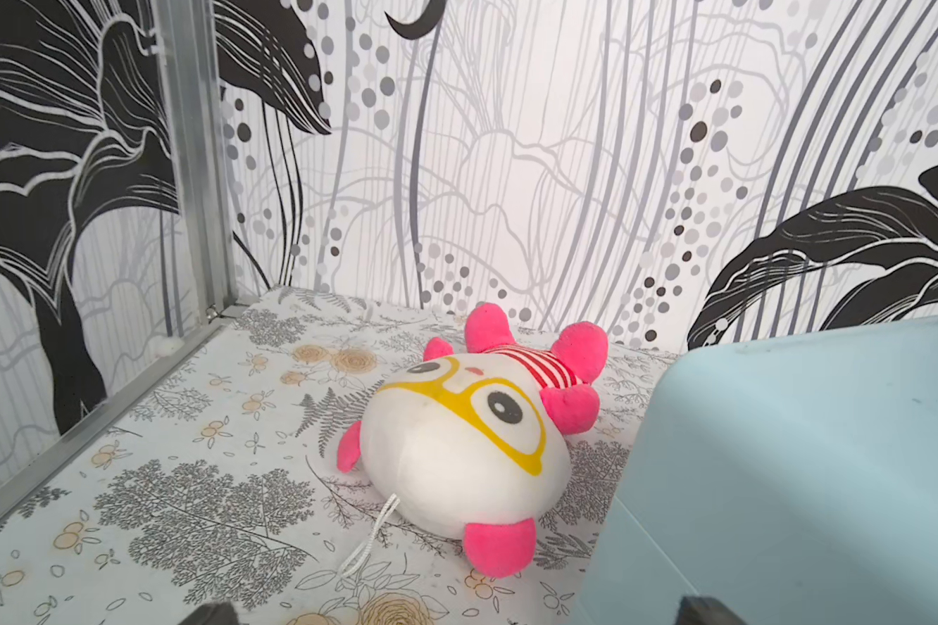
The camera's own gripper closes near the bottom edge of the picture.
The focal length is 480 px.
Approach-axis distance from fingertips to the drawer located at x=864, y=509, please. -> 1.2 centimetres
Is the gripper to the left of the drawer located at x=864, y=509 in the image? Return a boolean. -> True
